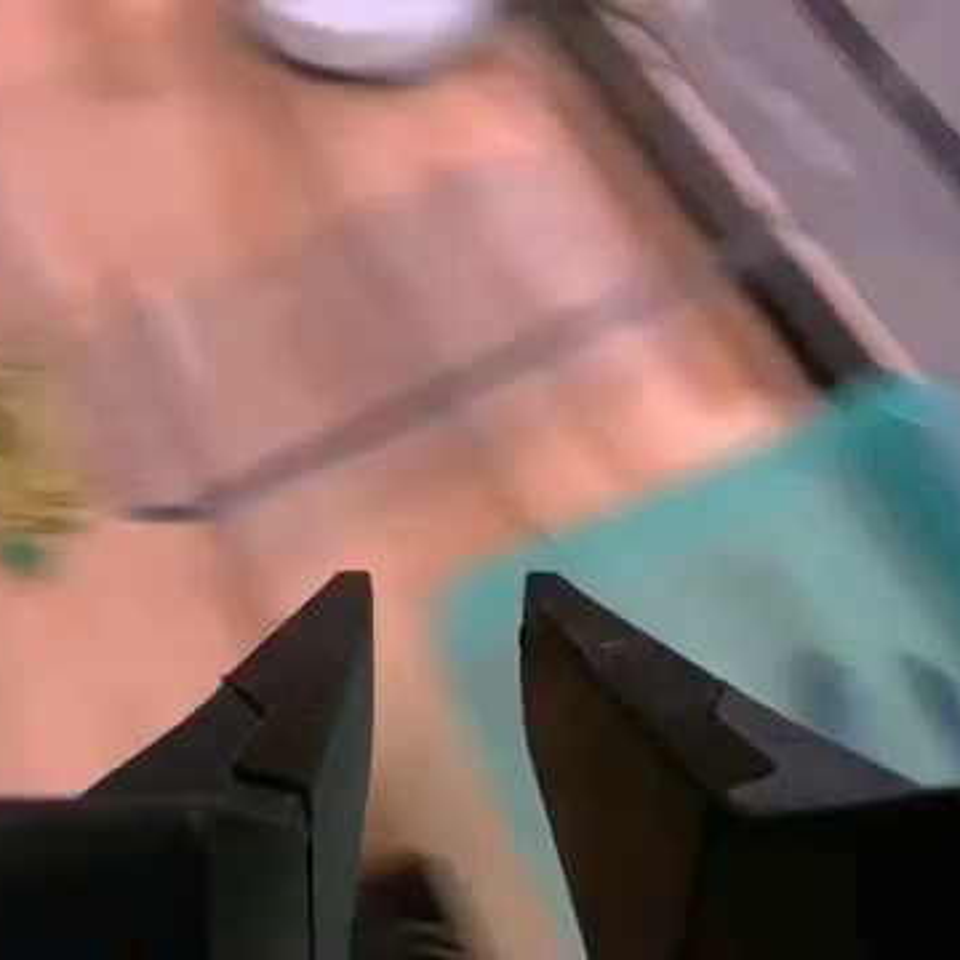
I want to know how far the teal tray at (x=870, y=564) is from the camera. In cm, please. Reply in plain English.

Maybe 31.2 cm.

Whether the teal tray is to the gripper's right.

yes

